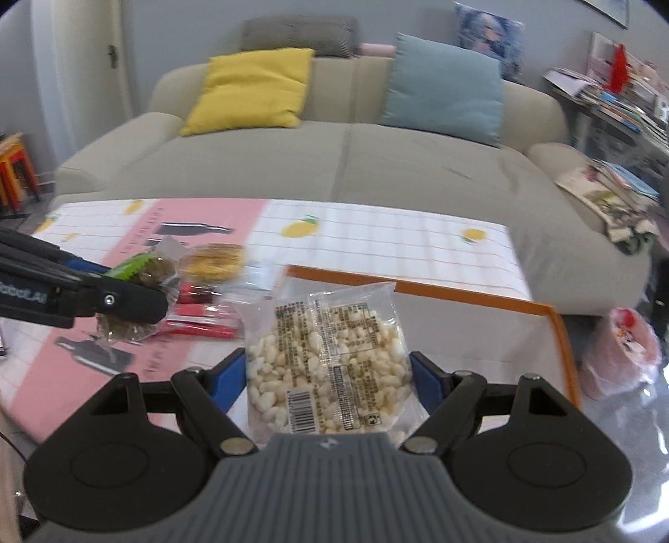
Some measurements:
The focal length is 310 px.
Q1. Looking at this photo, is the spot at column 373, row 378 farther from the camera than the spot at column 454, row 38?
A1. No.

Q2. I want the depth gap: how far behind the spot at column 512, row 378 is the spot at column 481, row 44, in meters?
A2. 0.580 m.

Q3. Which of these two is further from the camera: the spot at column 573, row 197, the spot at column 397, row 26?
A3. The spot at column 397, row 26.

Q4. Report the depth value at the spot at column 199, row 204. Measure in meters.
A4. 0.641 m.

